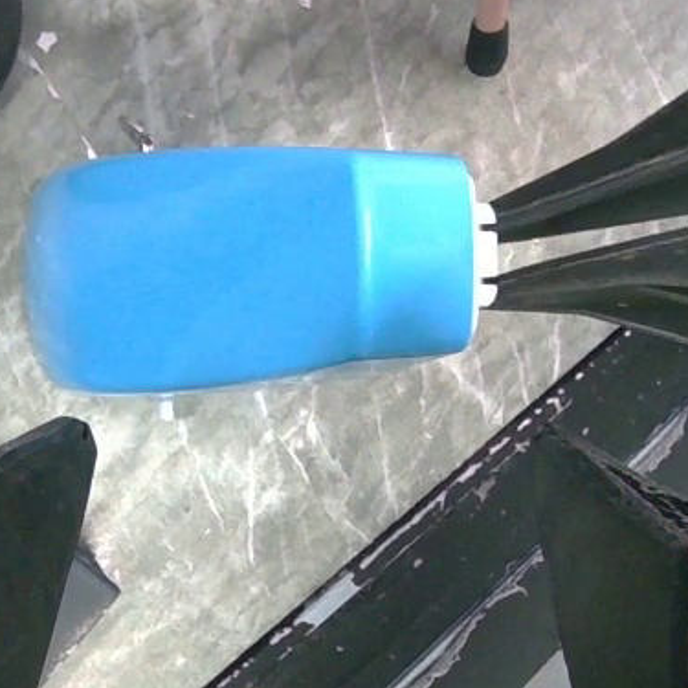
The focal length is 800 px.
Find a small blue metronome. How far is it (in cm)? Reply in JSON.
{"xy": [244, 274], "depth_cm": 16.4}
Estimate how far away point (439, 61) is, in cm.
37.7
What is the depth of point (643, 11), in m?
0.43
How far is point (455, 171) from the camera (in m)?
0.15
